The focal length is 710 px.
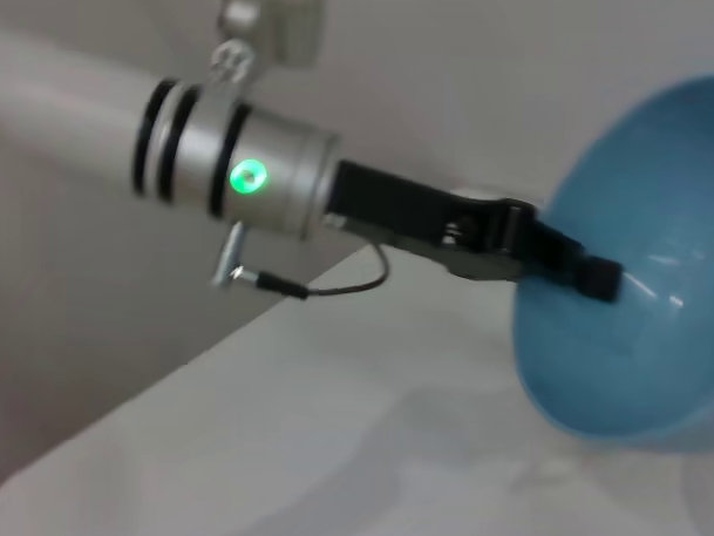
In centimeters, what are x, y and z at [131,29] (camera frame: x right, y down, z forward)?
(-31.5, -33.4, 101.0)

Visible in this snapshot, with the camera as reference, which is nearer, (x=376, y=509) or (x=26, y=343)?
(x=376, y=509)

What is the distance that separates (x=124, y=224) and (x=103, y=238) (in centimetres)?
3.6

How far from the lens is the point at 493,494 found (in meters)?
0.415

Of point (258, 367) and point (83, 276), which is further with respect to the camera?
point (83, 276)

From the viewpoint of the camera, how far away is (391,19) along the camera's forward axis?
2.119 ft

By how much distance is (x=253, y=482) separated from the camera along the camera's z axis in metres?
0.526

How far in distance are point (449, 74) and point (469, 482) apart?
1.198ft

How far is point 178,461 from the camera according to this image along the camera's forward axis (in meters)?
0.592

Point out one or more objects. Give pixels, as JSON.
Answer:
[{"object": "bowl", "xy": [650, 319]}]

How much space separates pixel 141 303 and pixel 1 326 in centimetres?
19.6

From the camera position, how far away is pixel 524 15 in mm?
522

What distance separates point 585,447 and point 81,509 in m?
0.414

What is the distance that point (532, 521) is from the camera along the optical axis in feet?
1.270

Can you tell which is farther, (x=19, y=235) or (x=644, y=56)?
(x=19, y=235)

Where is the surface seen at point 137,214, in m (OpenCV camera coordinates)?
(-0.320, -0.079, 1.045)

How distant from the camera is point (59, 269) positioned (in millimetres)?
1043

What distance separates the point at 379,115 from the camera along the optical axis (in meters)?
0.772
